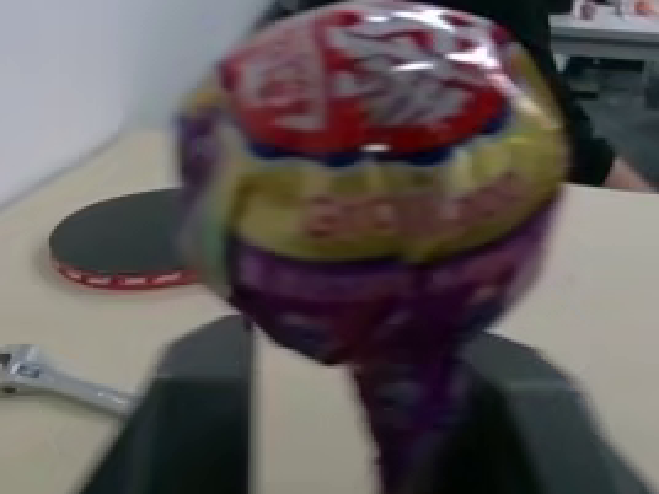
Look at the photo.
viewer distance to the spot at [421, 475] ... 84 mm.
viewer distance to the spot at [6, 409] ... 473 mm.
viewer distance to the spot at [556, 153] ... 82 mm.
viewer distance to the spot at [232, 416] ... 75 mm.
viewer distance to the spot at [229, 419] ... 75 mm.
